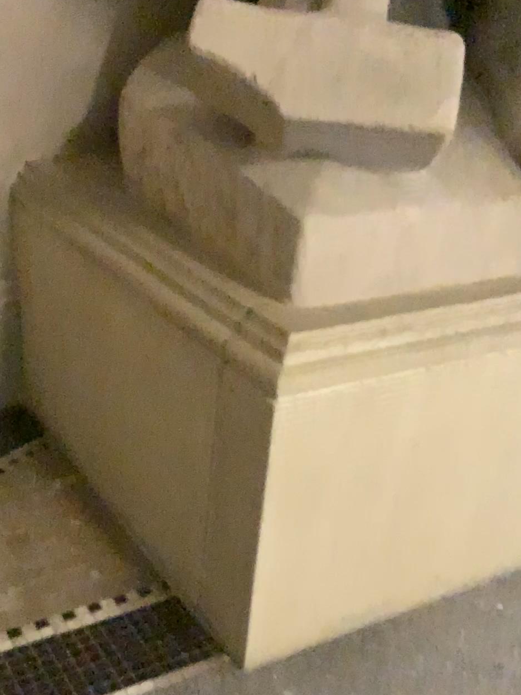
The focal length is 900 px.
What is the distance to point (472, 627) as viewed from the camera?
4.62 feet

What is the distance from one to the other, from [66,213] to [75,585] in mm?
660

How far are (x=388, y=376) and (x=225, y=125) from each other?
0.46m

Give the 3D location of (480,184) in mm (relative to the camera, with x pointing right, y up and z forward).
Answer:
(315, 234, 1319)

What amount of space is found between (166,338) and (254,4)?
810 millimetres

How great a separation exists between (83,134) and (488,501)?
111cm

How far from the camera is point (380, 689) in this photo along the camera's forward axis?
1268 millimetres

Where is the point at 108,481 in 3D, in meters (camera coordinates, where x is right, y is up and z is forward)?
(-0.27, -0.24, 1.58)

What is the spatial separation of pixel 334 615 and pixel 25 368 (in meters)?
0.89

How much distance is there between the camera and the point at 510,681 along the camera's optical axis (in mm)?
1306

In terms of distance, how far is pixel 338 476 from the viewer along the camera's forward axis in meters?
1.23

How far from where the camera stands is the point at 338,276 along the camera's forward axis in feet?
3.97

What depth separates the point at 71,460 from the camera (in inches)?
68.2

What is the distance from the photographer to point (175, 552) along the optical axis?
1.40m

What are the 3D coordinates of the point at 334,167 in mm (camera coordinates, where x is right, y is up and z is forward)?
(98, 240, 1215)

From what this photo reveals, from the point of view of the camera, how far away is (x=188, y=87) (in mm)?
1483

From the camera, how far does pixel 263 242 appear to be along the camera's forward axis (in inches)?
48.0

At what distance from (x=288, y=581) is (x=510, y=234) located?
1.99 feet
